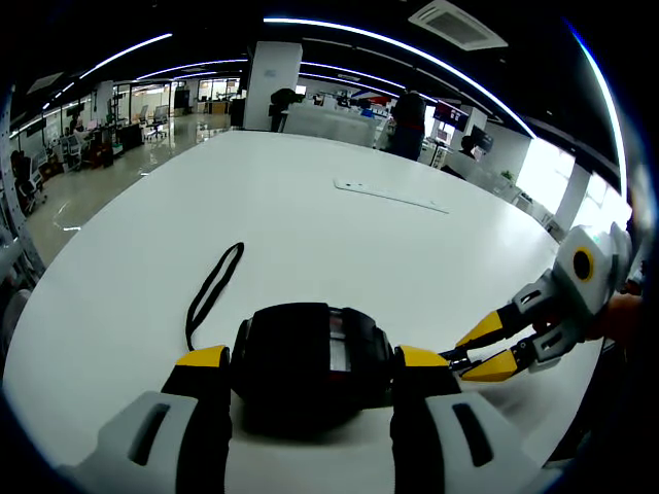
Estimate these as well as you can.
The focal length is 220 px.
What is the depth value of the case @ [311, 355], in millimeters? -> 74
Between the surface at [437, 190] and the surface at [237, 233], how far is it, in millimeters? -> 622
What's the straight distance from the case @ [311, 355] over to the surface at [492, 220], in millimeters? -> 768
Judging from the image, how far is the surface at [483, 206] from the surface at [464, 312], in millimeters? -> 687
